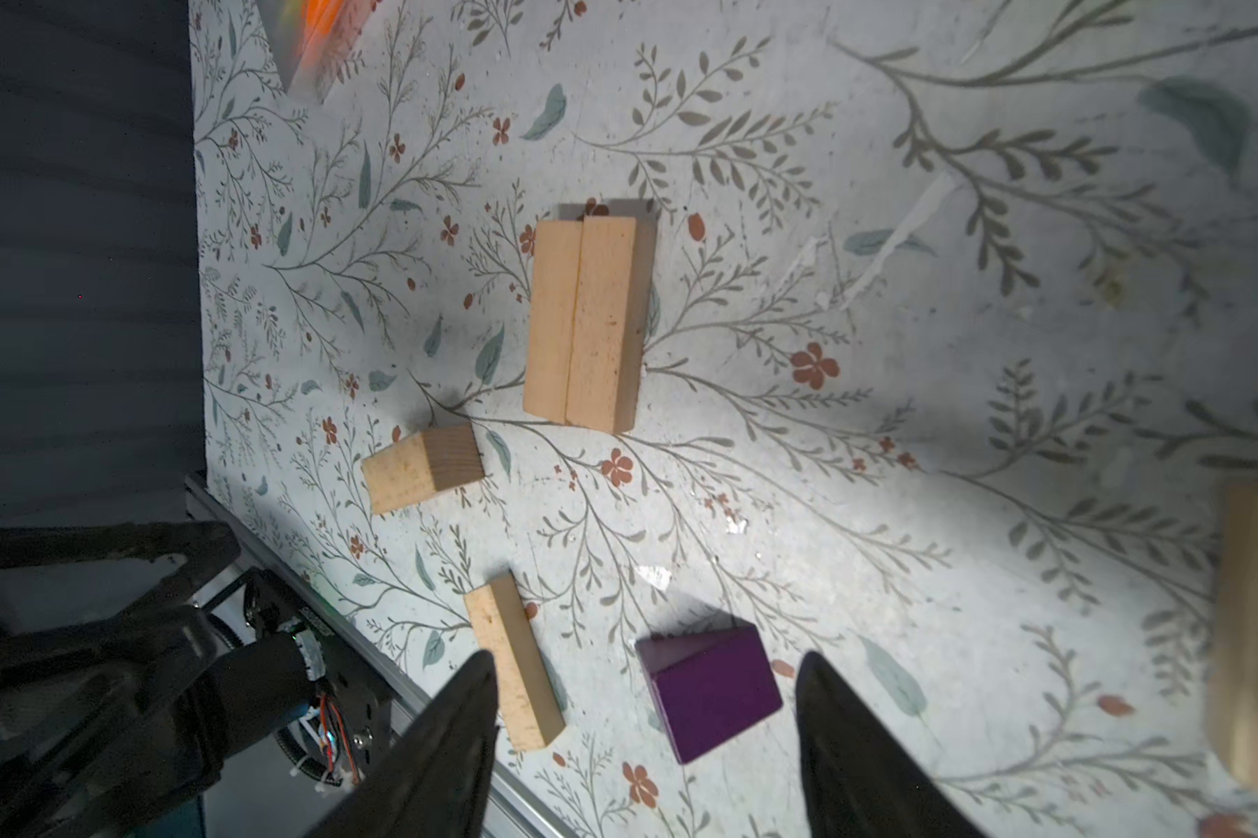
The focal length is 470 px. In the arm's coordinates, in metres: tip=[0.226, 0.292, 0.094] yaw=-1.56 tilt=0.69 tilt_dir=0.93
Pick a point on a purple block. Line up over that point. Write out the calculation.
Purple block: at (710, 676)
Going straight down, the gripper lands at: (774, 548)
Offset right in the image ≈ -0.017 m
Offset up in the image ≈ -0.042 m
Image right, in the arm's axes = (cos(yaw), sin(yaw)) = (cos(-1.56), sin(-1.56)) = (0.011, -1.000)
Image up, in the arm's axes = (-sin(yaw), cos(yaw)) = (1.000, 0.011)
Move = offset right * image right + offset up * image up = -0.017 * (0.011, -1.000) + (-0.042) * (1.000, 0.011) = (-0.042, 0.017) m
Target = tip + move = (0.226, 0.292) + (-0.042, 0.017) = (0.184, 0.309) m
Distance to move = sqrt((-0.042)^2 + 0.017^2) = 0.045 m
Lined up to begin with (within 0.02 m)? 0.045 >= 0.02, so no
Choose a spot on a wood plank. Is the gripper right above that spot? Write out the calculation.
Wood plank: at (533, 720)
Going straight down, the gripper lands at: (774, 548)
Offset right in the image ≈ -0.109 m
Offset up in the image ≈ -0.095 m
Image right, in the arm's axes = (cos(yaw), sin(yaw)) = (cos(-1.56), sin(-1.56)) = (0.011, -1.000)
Image up, in the arm's axes = (-sin(yaw), cos(yaw)) = (1.000, 0.011)
Move = offset right * image right + offset up * image up = -0.109 * (0.011, -1.000) + (-0.095) * (1.000, 0.011) = (-0.096, 0.108) m
Target = tip + move = (0.226, 0.292) + (-0.096, 0.108) = (0.130, 0.400) m
Distance to move = sqrt((-0.096)^2 + 0.108^2) = 0.144 m
Lined up (within 0.02 m)? 0.144 >= 0.02, so no
